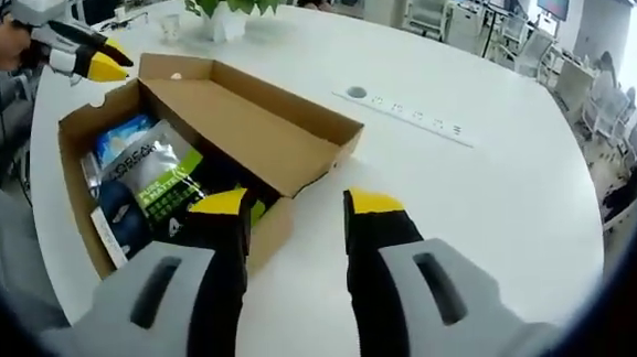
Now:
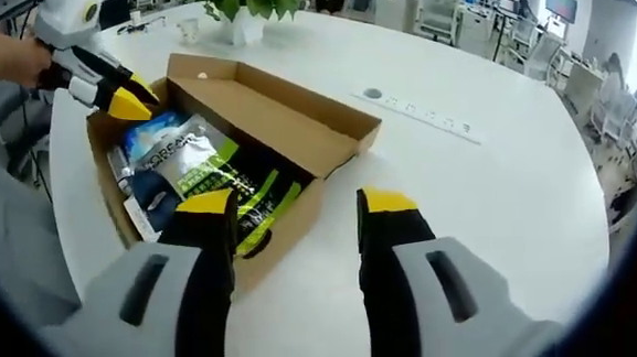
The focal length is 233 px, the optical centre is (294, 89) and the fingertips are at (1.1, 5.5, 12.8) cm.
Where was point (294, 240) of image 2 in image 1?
[266, 258]
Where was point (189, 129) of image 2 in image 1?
[155, 136]
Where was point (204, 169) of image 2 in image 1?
[167, 181]
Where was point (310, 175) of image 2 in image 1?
[277, 193]
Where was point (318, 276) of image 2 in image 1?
[294, 289]
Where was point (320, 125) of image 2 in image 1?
[298, 128]
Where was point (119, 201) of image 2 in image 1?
[86, 212]
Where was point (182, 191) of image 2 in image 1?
[145, 205]
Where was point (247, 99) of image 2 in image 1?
[222, 101]
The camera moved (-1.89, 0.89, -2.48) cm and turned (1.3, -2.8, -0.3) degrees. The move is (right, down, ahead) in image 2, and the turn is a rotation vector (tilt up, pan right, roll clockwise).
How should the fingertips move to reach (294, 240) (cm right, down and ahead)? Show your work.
In image 1: (266, 258)
Lens distortion: too large to triangulate
Estimated depth: about 19.0 cm
Right of the camera: about 0.0 cm
Down from the camera: about 14.5 cm
Offset = (right, down, depth) - fingertips = (0.0, 14.5, 19.0) - (1.1, 5.5, 12.8) = (-1.1, 9.0, 6.2) cm
Is that point where the fingertips would close? no
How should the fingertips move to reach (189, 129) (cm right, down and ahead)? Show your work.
In image 1: (155, 136)
Lens distortion: too large to triangulate
Estimated depth: about 24.5 cm
Right of the camera: about -12.0 cm
Down from the camera: about 4.5 cm
Offset = (right, down, depth) - fingertips = (-12.0, 4.5, 24.5) - (1.1, 5.5, 12.8) = (-13.1, -1.0, 11.7) cm
Is that point where the fingertips would close? no
